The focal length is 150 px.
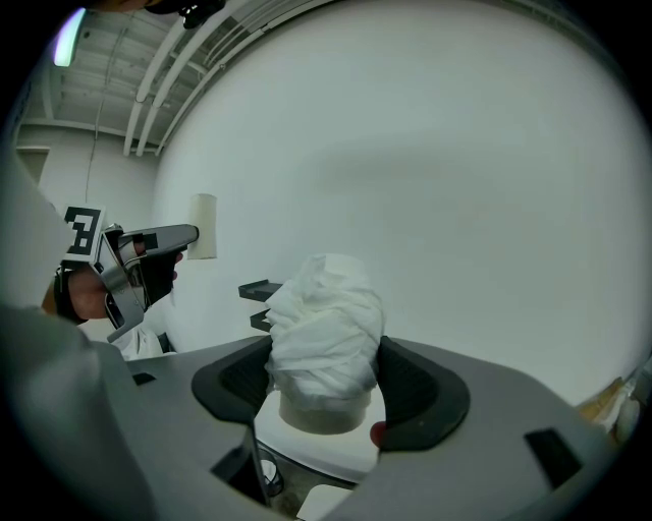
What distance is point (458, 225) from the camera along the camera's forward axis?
0.670ft

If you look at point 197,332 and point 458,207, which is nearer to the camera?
point 458,207

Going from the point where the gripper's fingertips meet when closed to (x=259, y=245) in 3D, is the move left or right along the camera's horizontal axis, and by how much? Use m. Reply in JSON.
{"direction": "left", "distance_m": 0.159}

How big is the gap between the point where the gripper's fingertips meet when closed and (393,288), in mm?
192

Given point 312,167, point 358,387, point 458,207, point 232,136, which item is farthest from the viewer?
point 232,136

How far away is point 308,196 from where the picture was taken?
30.8cm

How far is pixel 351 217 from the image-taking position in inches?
10.83

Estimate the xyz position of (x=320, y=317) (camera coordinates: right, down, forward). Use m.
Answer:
(-0.003, 0.035, 0.089)

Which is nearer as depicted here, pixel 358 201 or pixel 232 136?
pixel 358 201

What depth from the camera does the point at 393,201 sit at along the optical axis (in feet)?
0.804

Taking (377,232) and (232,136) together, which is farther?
(232,136)

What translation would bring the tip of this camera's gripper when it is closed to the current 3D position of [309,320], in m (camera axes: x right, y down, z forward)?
(-0.003, -0.016, -0.017)

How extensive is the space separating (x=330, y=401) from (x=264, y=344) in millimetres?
56

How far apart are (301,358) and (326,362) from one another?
0.016 metres

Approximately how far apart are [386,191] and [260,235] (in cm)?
30.0

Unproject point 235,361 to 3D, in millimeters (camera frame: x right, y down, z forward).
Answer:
(-45, 51, 62)

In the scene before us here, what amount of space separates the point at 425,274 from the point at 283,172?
0.367 m

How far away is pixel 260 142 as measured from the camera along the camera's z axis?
14.40 inches

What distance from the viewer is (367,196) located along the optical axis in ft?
0.861

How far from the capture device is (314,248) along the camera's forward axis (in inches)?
12.10

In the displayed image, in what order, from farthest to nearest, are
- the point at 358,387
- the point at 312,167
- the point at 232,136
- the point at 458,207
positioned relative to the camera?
1. the point at 232,136
2. the point at 312,167
3. the point at 458,207
4. the point at 358,387

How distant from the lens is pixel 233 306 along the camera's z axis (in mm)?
409

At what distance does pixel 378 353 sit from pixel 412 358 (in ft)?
0.113

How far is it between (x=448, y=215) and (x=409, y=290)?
14.4 centimetres

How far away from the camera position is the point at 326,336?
0.281ft

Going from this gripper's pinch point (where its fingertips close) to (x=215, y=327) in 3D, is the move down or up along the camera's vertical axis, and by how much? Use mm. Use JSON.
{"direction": "down", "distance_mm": 183}

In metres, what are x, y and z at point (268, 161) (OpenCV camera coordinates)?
(-0.150, -0.259, 0.350)
